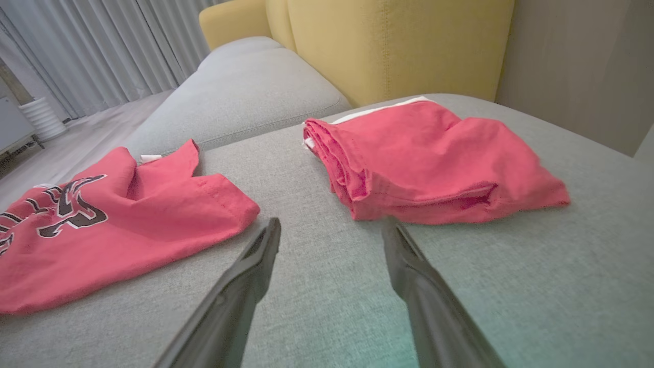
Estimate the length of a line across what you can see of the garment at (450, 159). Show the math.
Physical span ≈ 15.2 cm
Endpoints: (325, 165), (536, 156)
Apparent span = √((536 − 325)² + (165 − 156)²) = 211 px
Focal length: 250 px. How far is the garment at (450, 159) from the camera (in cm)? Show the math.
Depth = focal length × physical span ÷ apparent span = 250 × 15.2 ÷ 211 = 18.0 cm
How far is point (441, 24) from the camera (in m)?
0.454
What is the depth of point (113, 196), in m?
0.204
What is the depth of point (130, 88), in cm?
291.0
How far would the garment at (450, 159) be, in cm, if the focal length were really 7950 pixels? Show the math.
Depth = focal length × physical span ÷ apparent span = 7950 × 15.2 ÷ 211 = 572.7 cm
